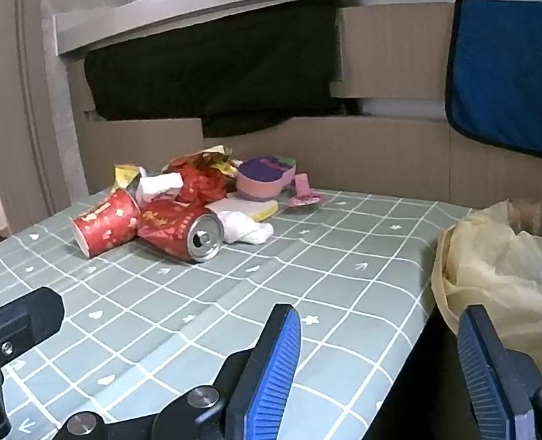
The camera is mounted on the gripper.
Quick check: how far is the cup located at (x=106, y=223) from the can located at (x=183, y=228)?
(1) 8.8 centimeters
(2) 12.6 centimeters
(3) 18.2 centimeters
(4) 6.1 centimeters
2
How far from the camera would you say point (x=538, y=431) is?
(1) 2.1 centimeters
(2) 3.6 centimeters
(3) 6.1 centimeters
3
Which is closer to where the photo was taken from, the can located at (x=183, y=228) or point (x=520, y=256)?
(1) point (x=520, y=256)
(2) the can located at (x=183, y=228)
1
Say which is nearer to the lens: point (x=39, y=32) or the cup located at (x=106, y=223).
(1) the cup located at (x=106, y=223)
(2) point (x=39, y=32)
1
